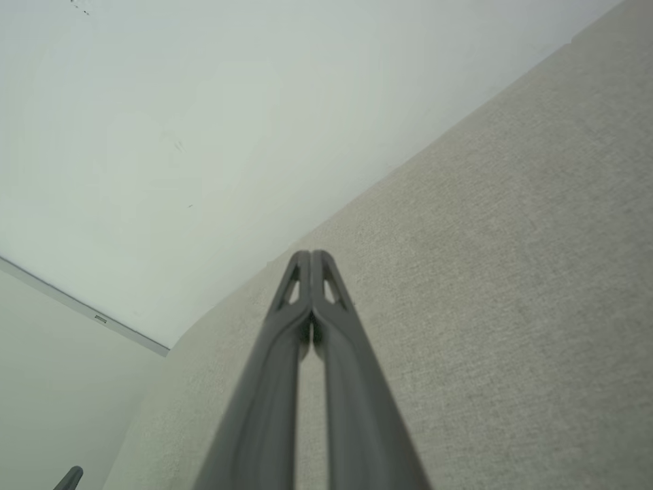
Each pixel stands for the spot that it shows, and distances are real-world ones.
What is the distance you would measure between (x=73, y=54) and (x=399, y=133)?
0.592 meters

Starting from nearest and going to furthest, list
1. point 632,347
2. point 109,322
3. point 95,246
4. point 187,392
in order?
point 632,347, point 187,392, point 95,246, point 109,322

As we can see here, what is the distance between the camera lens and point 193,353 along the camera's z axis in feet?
2.029

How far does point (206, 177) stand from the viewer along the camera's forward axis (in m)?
0.673

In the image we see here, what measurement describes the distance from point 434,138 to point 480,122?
8.90 inches

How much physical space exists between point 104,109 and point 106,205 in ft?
0.755

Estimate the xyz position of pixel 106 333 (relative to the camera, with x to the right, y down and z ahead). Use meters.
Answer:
(-0.676, 0.271, 0.980)

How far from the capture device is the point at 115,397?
0.940 metres

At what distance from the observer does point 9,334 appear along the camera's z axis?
0.820 m

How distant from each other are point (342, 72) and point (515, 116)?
30.7 centimetres

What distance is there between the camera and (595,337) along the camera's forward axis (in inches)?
6.68

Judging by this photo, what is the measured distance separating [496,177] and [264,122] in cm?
43.3

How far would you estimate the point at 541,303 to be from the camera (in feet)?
0.649

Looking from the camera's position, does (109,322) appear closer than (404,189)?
No

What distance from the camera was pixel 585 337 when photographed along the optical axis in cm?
17.3

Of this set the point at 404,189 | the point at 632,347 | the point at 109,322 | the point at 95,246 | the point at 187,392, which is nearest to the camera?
the point at 632,347

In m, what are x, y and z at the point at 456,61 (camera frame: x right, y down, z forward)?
(0.202, -0.284, 0.517)

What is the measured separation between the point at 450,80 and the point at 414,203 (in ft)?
0.985

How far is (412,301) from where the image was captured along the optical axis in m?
0.270

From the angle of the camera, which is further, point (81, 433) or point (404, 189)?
point (81, 433)

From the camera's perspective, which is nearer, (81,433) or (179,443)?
(179,443)

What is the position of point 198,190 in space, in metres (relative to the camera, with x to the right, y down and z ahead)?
(-0.270, -0.116, 0.691)

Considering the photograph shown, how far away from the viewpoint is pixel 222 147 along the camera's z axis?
63.0 centimetres
